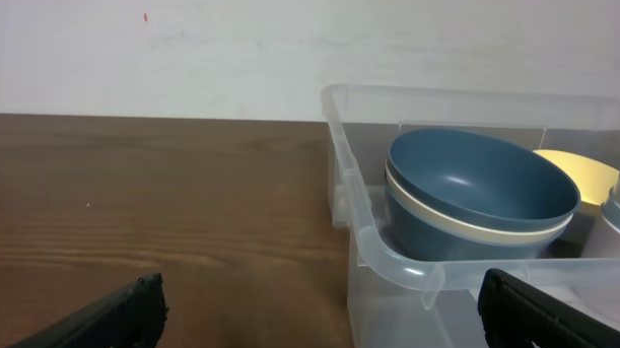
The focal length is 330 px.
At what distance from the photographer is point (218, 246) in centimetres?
34.1

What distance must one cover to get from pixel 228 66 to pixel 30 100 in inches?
14.13

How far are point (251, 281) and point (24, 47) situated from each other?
0.56 metres

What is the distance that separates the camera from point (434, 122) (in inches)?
15.43

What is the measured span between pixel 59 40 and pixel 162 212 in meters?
0.39

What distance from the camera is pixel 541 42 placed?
559 millimetres

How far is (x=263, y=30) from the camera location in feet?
1.76

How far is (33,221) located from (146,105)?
29.7 centimetres

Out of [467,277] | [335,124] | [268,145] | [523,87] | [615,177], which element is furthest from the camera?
[523,87]

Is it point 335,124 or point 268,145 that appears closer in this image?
point 335,124

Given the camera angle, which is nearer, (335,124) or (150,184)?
(335,124)

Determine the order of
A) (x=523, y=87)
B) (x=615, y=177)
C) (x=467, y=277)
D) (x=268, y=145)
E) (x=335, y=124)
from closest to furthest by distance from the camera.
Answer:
(x=467, y=277) → (x=335, y=124) → (x=615, y=177) → (x=268, y=145) → (x=523, y=87)

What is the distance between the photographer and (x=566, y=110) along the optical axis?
0.40 metres

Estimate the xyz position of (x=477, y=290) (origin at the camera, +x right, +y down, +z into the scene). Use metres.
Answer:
(0.076, 0.053, 0.148)

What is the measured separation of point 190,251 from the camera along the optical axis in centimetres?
33.2

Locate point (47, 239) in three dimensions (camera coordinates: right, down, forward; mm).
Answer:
(-266, 67, 334)

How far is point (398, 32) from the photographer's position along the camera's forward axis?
54.5cm

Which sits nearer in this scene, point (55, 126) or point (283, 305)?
point (283, 305)

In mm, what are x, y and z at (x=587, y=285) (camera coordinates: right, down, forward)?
(138, 56, 160)

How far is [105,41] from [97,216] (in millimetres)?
331

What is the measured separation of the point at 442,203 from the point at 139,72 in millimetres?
541

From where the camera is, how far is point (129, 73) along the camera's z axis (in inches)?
22.31

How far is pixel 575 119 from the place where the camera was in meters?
0.40
